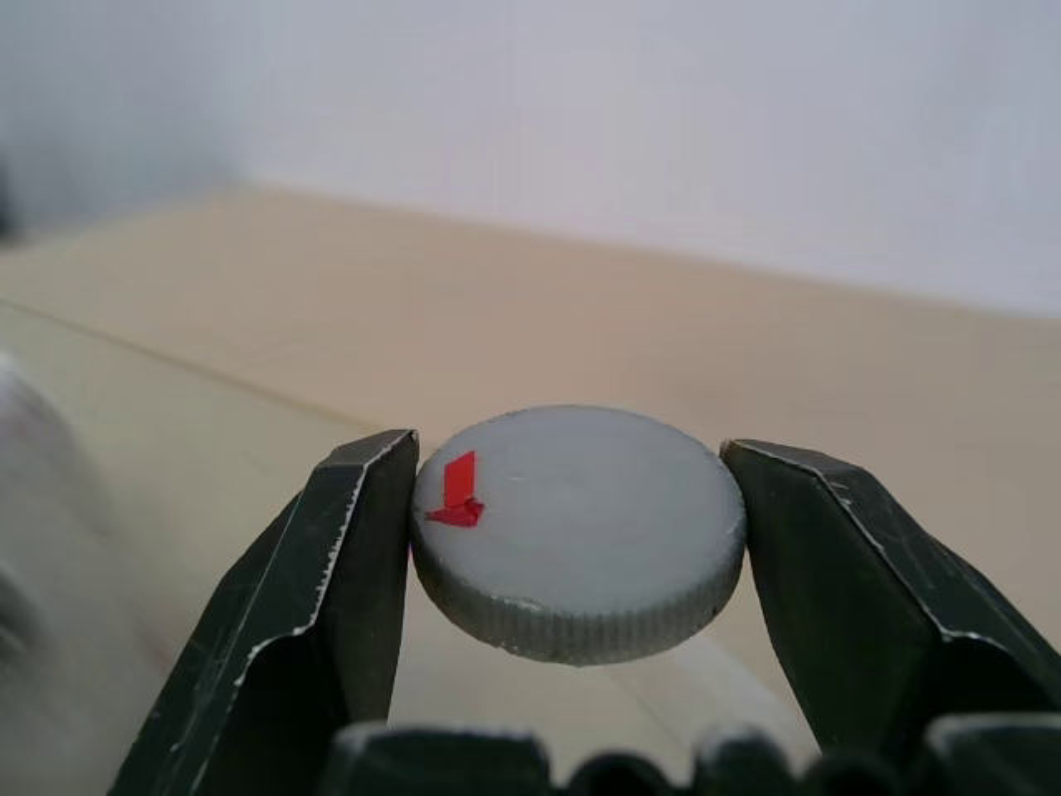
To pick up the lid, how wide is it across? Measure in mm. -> around 43mm
